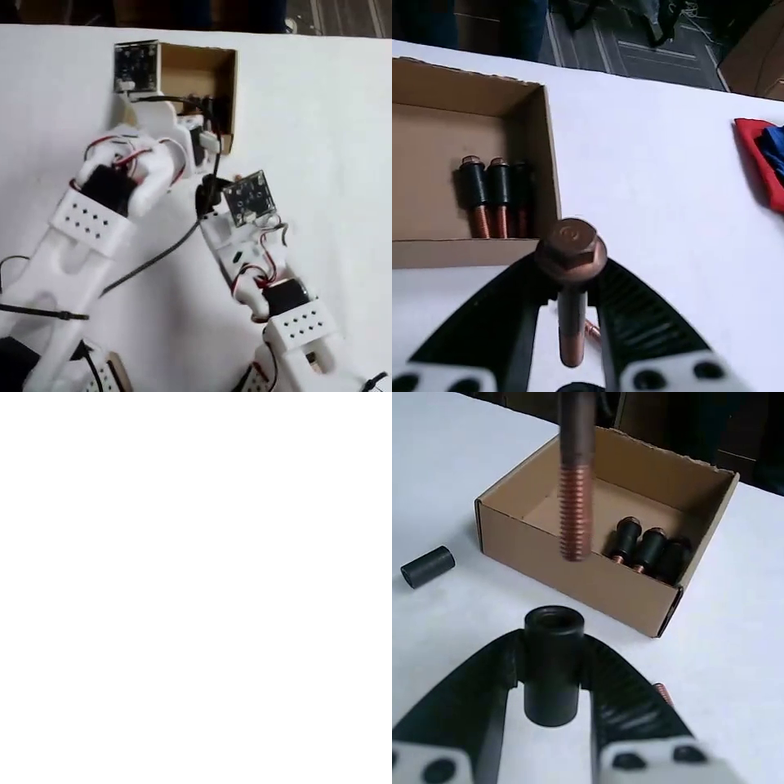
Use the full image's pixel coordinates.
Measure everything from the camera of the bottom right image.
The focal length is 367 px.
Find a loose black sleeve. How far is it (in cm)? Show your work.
Pixel: (428, 565)
Edge pixels: (404, 579), (451, 555)
Size in the image = √((451 - 404)² + (579 - 555)²) = 53 px
Real size ≈ 3.7 cm
Depth = focal length × real size / size in the image = 367 × 3.7 / 53 = 25.6 cm
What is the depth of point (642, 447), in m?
0.335
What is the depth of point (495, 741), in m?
0.093
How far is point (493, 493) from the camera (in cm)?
27.0
